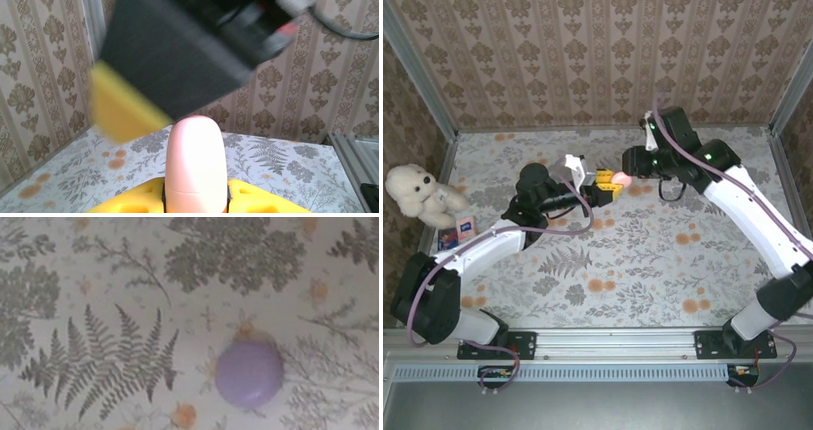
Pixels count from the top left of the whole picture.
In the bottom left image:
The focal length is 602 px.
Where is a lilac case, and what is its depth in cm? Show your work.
Location: (249, 374)
Edge pixels: (215, 374), (283, 374)
Size in the image = 283 − 215 = 68 px
Real size ≈ 4.8 cm
Depth = focal length × real size / size in the image = 602 × 4.8 / 68 = 42.5 cm
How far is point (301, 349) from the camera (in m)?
0.432
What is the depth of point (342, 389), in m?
0.412
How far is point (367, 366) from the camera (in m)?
0.410
